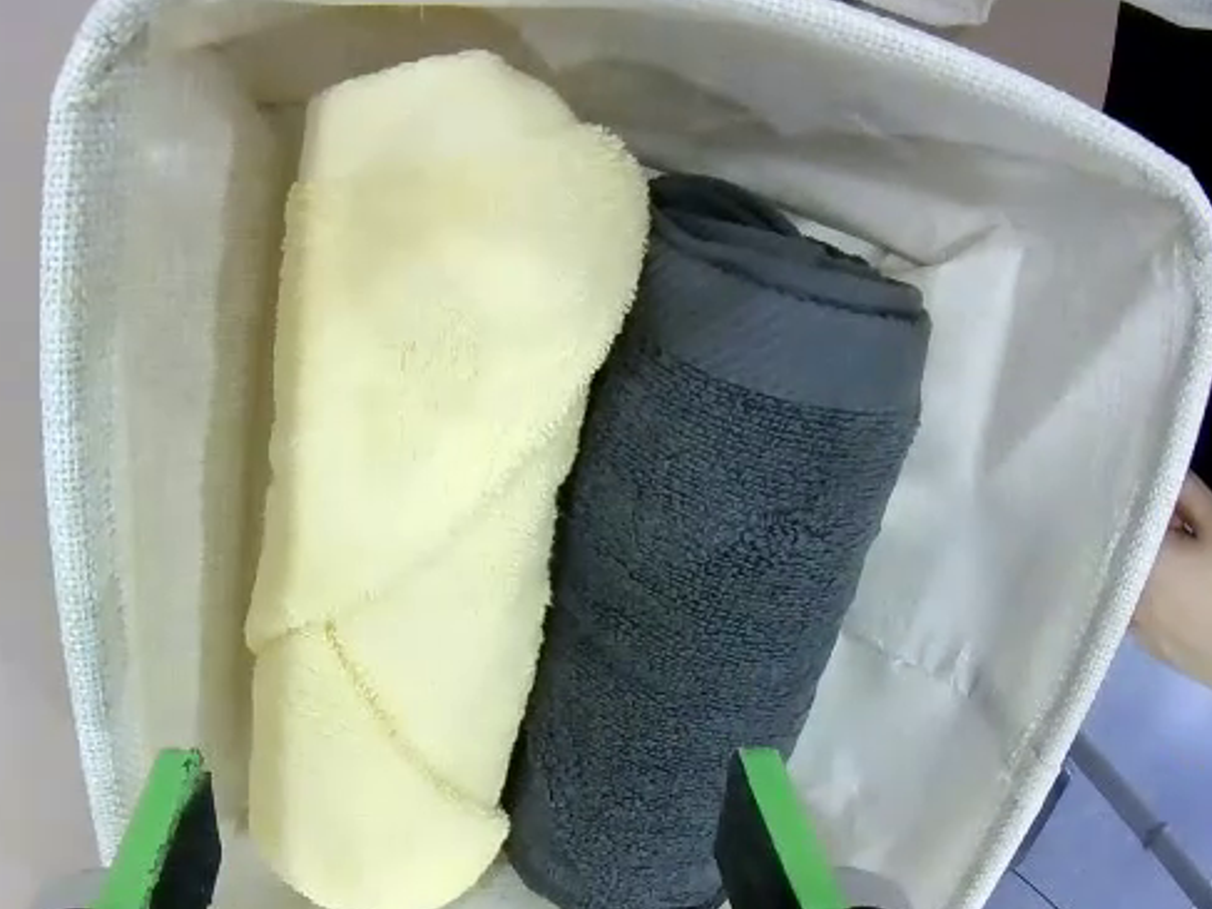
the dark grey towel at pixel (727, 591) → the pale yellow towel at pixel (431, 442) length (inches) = 3.0
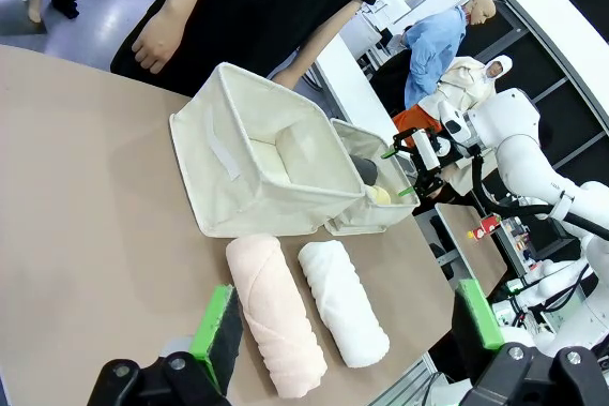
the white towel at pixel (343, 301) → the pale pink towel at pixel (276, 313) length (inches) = 6.0
